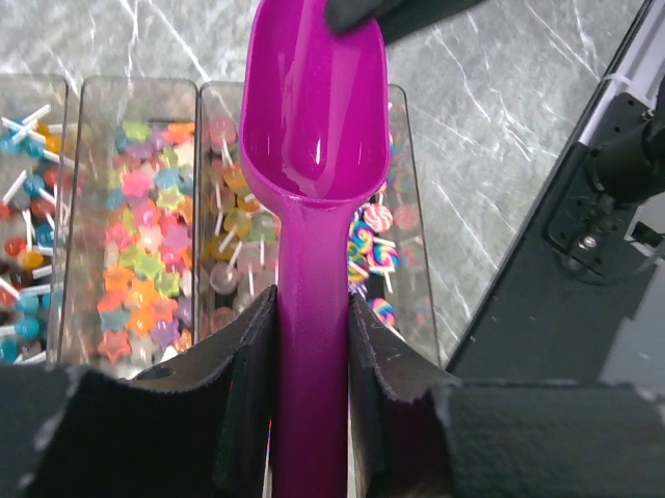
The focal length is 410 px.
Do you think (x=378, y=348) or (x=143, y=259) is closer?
(x=378, y=348)

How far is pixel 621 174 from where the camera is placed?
0.358 meters

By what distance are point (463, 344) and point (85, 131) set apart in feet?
1.160

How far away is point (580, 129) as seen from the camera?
40.9 centimetres

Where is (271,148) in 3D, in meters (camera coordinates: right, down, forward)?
(-0.024, -0.042, 0.165)

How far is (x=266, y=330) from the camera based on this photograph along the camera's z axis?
10.8 centimetres

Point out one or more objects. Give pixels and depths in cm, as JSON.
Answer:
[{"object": "magenta scoop", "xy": [313, 136], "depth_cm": 17.5}, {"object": "candies", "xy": [136, 281], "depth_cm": 29.9}]

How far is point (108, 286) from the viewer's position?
29.7 centimetres

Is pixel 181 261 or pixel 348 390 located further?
pixel 181 261

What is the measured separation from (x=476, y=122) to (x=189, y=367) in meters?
0.388

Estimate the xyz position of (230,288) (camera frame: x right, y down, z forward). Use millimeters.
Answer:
(-77, 29, 312)

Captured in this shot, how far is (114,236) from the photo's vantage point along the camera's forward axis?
1.002 ft

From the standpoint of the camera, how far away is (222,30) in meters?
0.374

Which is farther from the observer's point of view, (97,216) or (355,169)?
(97,216)

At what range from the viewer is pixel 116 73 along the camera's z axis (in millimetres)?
348

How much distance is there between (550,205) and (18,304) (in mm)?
446

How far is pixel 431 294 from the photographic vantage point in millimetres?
345

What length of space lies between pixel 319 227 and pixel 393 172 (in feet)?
0.830
